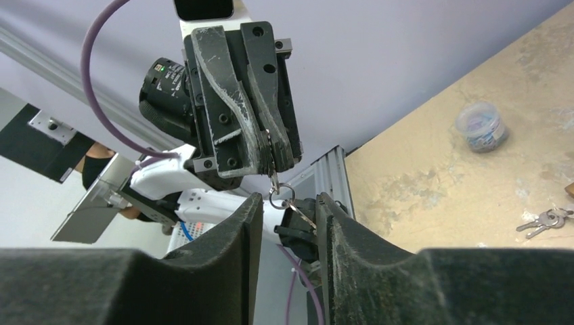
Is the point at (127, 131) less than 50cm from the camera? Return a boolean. false
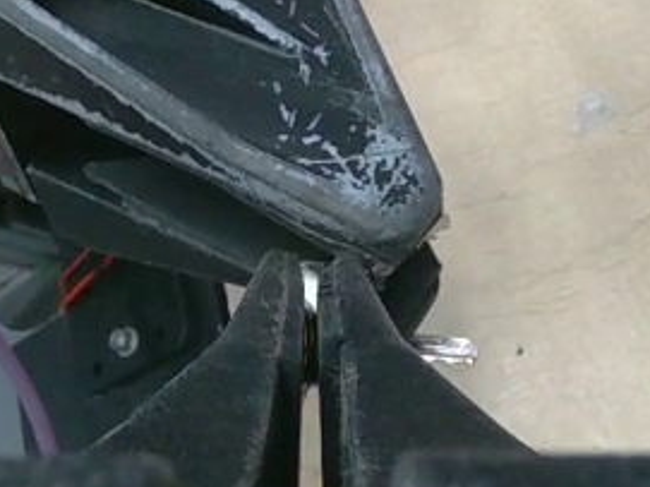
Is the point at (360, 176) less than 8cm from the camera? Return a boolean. false
